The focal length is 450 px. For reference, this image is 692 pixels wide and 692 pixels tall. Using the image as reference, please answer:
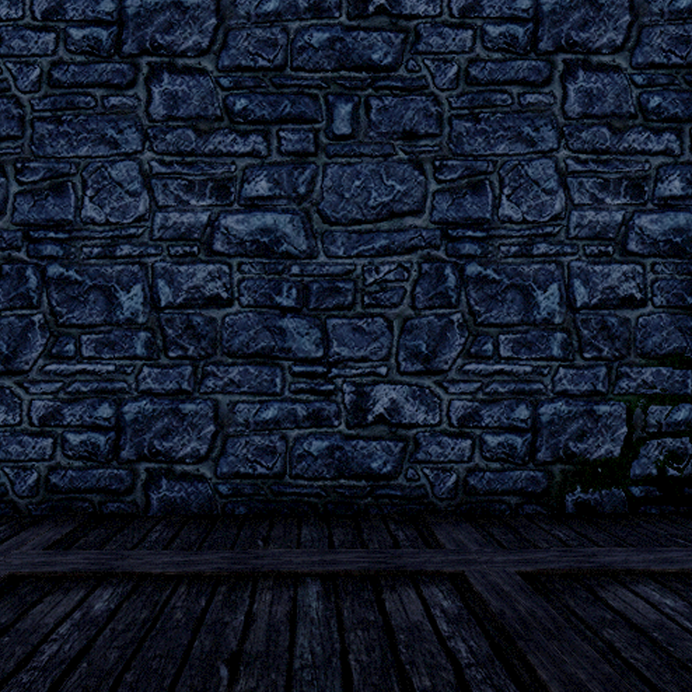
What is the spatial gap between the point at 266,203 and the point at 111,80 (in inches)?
65.5

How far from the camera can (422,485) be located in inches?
150

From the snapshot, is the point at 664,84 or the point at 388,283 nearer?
the point at 388,283

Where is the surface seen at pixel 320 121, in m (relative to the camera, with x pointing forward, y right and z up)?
(3.87, -0.23, 1.89)

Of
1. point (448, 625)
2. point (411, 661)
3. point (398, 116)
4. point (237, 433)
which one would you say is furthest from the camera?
point (398, 116)

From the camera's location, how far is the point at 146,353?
12.0ft

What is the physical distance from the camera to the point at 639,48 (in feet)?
13.5

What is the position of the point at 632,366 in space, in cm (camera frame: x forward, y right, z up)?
(400, 242, -19)

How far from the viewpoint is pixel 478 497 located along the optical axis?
384cm

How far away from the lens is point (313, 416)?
148 inches

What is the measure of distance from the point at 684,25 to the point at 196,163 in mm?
4317

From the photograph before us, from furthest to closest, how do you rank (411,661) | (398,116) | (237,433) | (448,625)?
(398,116), (237,433), (448,625), (411,661)

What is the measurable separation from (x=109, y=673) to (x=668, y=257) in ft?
15.9

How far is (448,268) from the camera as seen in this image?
3.91 m

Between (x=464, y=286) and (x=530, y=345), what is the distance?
0.75m

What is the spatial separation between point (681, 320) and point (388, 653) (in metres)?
3.75

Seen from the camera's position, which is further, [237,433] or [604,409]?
[604,409]

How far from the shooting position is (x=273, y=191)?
382 centimetres

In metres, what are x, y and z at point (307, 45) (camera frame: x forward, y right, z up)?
(3.90, -0.34, 2.53)

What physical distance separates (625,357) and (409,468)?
6.78 feet

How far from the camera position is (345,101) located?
390cm

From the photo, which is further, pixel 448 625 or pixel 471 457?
pixel 471 457

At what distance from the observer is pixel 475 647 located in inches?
78.1
